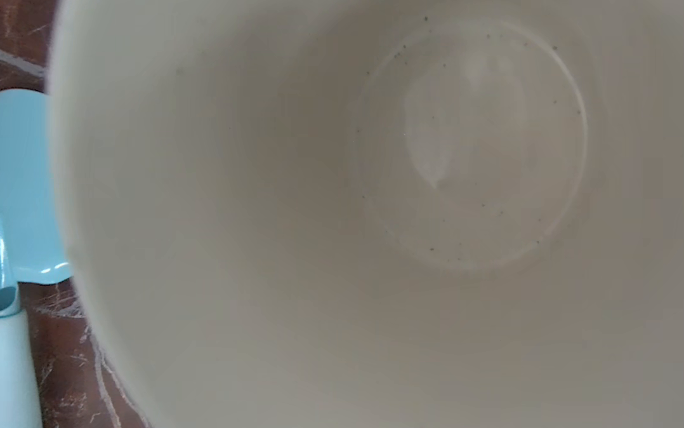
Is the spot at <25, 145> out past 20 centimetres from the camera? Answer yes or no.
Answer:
yes
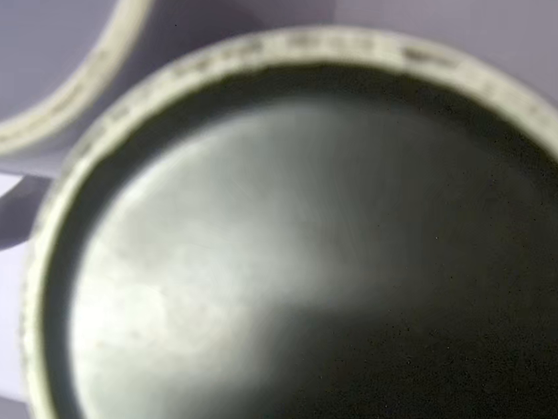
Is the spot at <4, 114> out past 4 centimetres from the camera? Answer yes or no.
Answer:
yes
